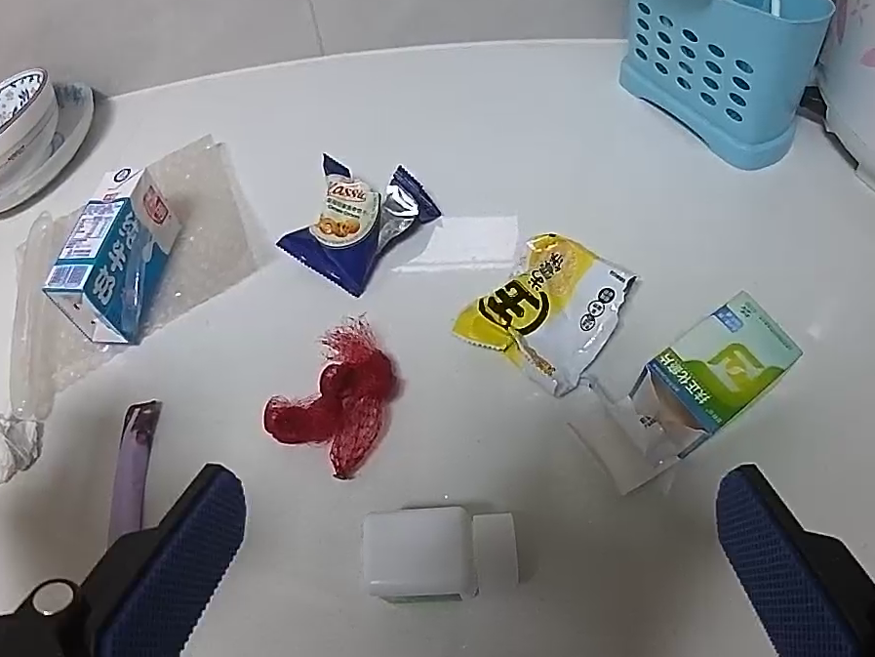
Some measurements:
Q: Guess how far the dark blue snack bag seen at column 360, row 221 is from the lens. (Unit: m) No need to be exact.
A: 0.37m
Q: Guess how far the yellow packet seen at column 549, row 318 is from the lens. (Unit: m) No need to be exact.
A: 0.35m
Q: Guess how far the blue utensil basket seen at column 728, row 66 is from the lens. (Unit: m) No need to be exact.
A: 0.38m
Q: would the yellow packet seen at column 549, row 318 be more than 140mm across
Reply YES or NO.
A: NO
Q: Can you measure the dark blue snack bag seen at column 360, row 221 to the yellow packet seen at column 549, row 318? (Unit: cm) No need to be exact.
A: 13cm
